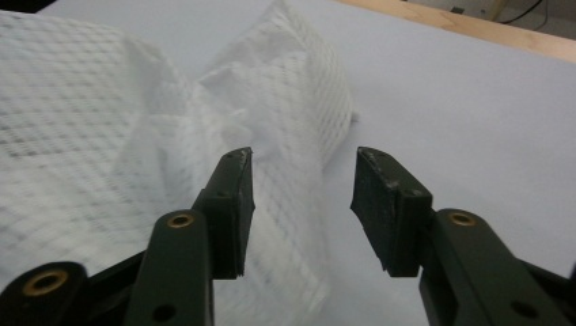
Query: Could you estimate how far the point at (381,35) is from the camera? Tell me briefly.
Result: Measured from the camera, the point at (381,35) is 29.2 cm away.
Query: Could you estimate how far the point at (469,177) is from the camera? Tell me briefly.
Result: Measured from the camera, the point at (469,177) is 19.5 cm away.
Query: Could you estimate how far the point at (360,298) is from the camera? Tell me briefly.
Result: Measured from the camera, the point at (360,298) is 17.1 cm away.
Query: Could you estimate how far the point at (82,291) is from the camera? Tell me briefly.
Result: Measured from the camera, the point at (82,291) is 5.5 cm away.
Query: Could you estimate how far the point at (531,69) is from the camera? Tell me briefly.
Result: Measured from the camera, the point at (531,69) is 23.5 cm away.
